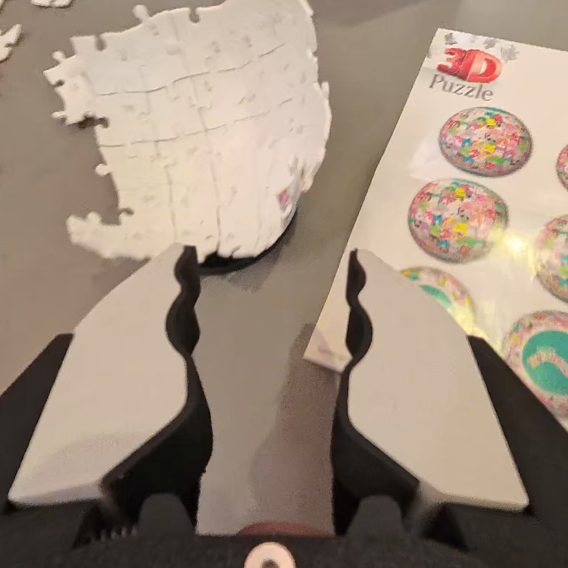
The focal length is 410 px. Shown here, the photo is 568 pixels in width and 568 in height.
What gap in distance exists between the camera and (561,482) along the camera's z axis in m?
0.064

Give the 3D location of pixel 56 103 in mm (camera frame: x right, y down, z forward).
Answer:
(-150, -117, 269)

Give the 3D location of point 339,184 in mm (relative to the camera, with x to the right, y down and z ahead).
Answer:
(30, -53, 225)

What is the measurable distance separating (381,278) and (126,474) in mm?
75

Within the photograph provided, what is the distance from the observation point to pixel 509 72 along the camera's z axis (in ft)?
0.766

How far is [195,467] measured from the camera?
73mm

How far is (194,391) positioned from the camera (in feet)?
0.251

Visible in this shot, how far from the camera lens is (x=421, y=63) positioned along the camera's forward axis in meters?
0.244

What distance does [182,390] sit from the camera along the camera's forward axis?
76 millimetres

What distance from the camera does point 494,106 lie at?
0.228 meters

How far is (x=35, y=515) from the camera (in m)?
0.057

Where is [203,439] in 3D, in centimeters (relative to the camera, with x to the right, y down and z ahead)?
(-1.6, 3.0, 7.8)

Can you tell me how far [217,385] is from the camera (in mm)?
197
